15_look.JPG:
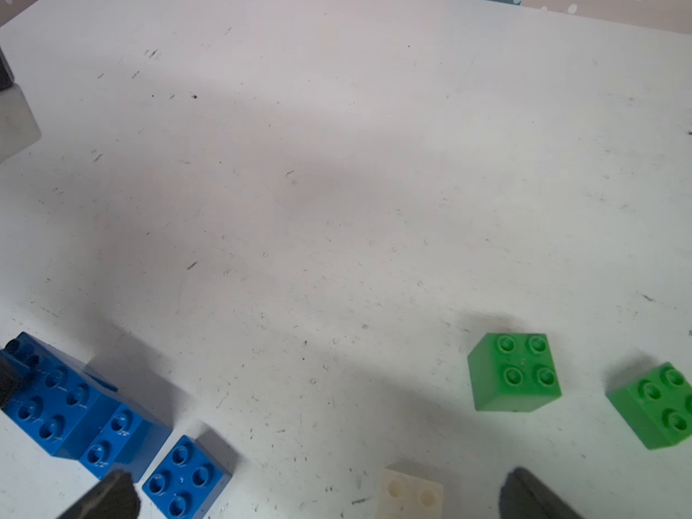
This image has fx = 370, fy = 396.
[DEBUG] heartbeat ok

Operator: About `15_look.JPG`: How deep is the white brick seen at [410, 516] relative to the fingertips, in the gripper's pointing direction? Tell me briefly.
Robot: I'd say 5.1 cm.
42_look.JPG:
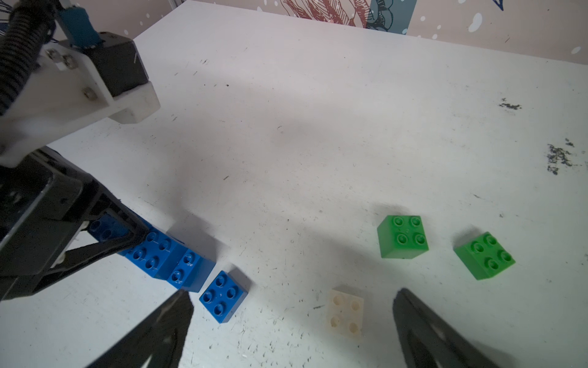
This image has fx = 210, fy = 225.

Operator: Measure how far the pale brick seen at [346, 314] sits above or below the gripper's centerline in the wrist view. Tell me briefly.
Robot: Looks like 9.4 cm down.
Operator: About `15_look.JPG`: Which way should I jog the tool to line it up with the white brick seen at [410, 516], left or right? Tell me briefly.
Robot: I'd say right.
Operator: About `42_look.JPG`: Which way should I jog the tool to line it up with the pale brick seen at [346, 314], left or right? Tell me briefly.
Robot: The pale brick seen at [346, 314]? right.
